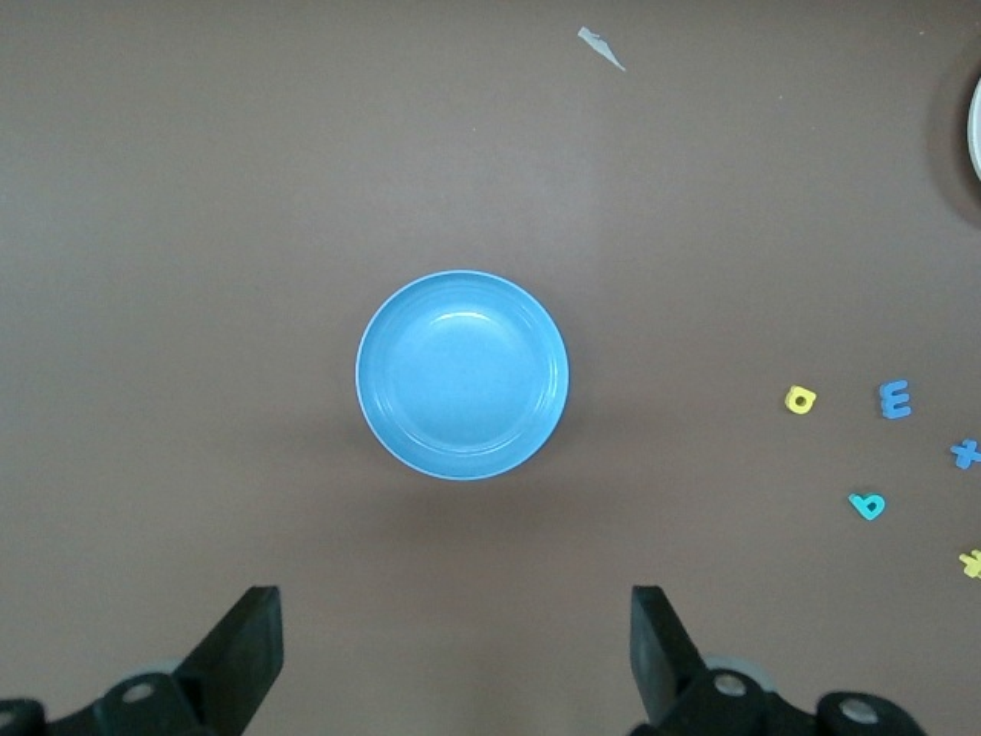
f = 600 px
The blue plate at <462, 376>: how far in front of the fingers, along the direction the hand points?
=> Approximately 16.2 inches.
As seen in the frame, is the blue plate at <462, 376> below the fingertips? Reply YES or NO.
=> NO.
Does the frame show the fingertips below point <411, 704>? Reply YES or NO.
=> NO.
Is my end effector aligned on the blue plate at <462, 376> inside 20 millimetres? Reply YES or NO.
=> NO
